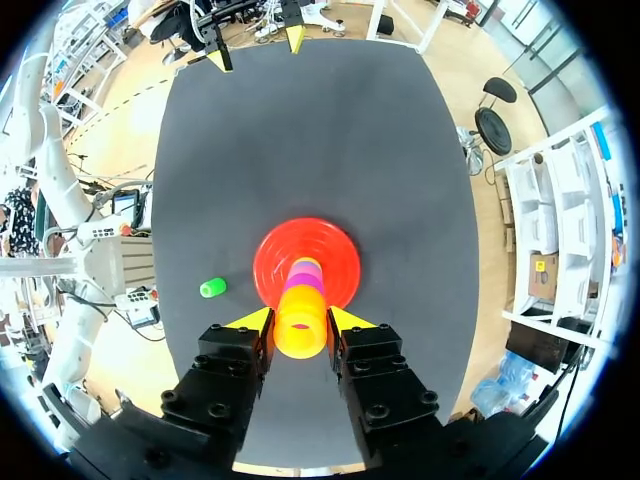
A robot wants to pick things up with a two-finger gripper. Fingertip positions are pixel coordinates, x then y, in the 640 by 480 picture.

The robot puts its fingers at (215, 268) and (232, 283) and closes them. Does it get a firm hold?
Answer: No

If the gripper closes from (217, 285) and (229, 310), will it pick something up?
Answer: No

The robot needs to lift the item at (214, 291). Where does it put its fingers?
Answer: [[210, 274], [220, 299]]

